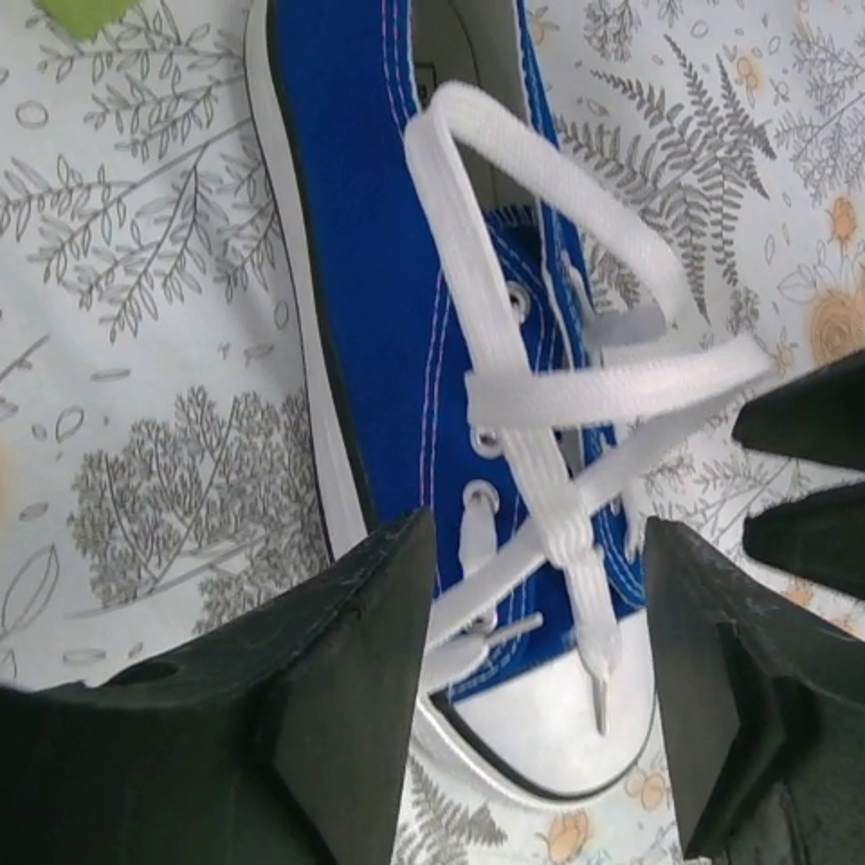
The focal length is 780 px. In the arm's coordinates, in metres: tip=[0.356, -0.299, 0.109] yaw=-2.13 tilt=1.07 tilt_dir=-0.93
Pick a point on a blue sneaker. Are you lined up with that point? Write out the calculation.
Blue sneaker: at (510, 400)
Spot straight below the gripper: (362, 527)
Error right in the image ≈ -0.013 m, after correcting for the viewing angle (in raw pixels, the point is right of the landing spot)
Error up in the image ≈ 0.025 m
Image right, in the arm's axes = (cos(yaw), sin(yaw)) = (cos(-2.13), sin(-2.13)) = (-0.531, -0.848)
Image up, in the arm's axes = (-sin(yaw), cos(yaw)) = (0.848, -0.531)
Move = error right * image right + error up * image up = -0.013 * (-0.531, -0.848) + 0.025 * (0.848, -0.531) = (0.028, -0.002) m
Target = tip + move = (0.356, -0.299) + (0.028, -0.002) = (0.384, -0.301) m
Distance to move = sqrt(0.028^2 + (-0.002)^2) = 0.028 m
Lined up (within 0.02 m)? 0.028 >= 0.02, so no
